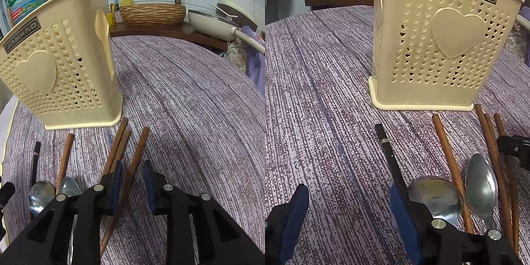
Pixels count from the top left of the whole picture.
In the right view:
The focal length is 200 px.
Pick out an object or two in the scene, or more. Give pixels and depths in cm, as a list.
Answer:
- black chopstick [389, 151]: 18.0 cm

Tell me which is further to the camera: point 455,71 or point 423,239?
point 455,71

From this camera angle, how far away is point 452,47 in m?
0.168

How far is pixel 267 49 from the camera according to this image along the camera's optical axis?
0.844ft

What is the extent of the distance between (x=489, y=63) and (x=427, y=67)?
75mm

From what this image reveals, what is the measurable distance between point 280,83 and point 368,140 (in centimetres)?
14.3

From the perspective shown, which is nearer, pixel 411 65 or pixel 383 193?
pixel 383 193

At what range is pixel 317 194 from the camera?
0.460 feet

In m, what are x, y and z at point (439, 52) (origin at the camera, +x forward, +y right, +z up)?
(0.171, 0.042, 0.073)

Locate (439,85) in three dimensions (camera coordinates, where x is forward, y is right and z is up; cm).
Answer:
(20.5, 4.7, 5.0)

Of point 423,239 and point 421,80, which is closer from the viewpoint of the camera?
point 423,239

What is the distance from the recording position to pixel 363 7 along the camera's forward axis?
0.470 meters

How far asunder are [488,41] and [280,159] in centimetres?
22.6

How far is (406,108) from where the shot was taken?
0.717 feet

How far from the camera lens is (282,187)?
136 millimetres

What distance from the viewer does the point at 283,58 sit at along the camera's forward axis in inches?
9.87

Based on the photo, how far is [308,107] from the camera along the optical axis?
0.197 meters

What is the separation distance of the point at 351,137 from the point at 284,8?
2.762 feet
